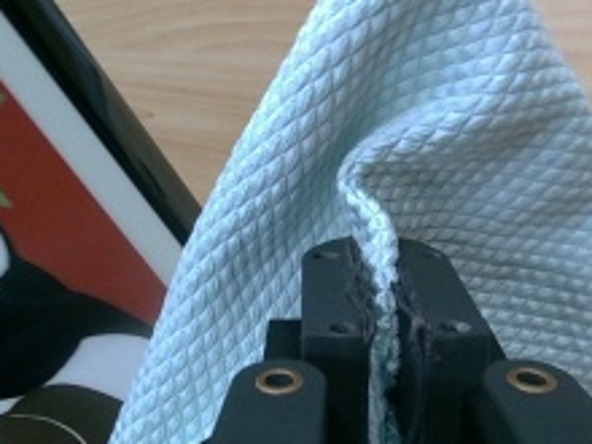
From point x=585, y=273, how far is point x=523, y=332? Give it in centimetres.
approximately 1.7 cm

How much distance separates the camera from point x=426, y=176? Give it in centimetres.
approximately 10.2 cm

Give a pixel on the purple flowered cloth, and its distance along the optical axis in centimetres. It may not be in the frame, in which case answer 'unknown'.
unknown

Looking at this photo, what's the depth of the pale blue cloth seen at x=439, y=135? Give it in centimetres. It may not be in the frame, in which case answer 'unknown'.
approximately 9.8 cm

